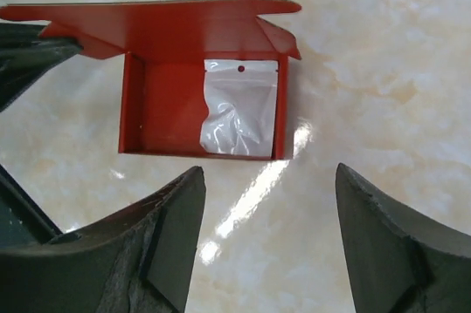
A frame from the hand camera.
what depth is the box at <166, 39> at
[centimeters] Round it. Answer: About 22 centimeters
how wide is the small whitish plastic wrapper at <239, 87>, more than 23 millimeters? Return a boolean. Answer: True
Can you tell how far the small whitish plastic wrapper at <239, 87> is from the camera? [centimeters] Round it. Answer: About 27 centimeters
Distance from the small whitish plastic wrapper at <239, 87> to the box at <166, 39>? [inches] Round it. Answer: About 3 inches
